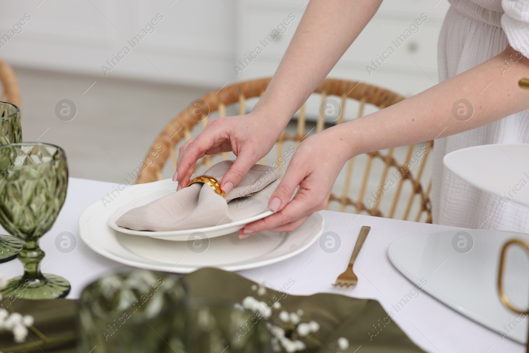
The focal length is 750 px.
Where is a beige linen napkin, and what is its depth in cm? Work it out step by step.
Pixel: (197, 201)
Opposite edges: (119, 225), (279, 173)
Size in pixels = sqrt((279 - 119)**2 + (225 - 173)**2) = 168 px
Physical size ~ 19.4 cm
Depth = focal length * physical size / size in pixels = 750 * 19.4 / 168 = 86.6 cm
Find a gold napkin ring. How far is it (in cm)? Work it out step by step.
Pixel: (209, 182)
Opposite edges: (194, 178), (225, 193)
Size in pixels = sqrt((225 - 194)**2 + (193 - 178)**2) = 34 px
Physical size ~ 4.2 cm
Depth = focal length * physical size / size in pixels = 750 * 4.2 / 34 = 92.6 cm
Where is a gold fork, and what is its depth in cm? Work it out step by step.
Pixel: (348, 272)
Opposite edges: (342, 286), (366, 225)
Size in pixels = sqrt((366 - 342)**2 + (286 - 225)**2) = 66 px
Physical size ~ 7.3 cm
Depth = focal length * physical size / size in pixels = 750 * 7.3 / 66 = 83.0 cm
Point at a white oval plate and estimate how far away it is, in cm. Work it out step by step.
Pixel: (191, 247)
Opposite edges: (81, 237), (307, 247)
Size in pixels = sqrt((307 - 81)**2 + (247 - 237)**2) = 226 px
Physical size ~ 26.4 cm
Depth = focal length * physical size / size in pixels = 750 * 26.4 / 226 = 87.6 cm
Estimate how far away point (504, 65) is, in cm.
95.6
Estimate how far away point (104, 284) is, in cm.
61.8
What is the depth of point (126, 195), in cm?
98.0
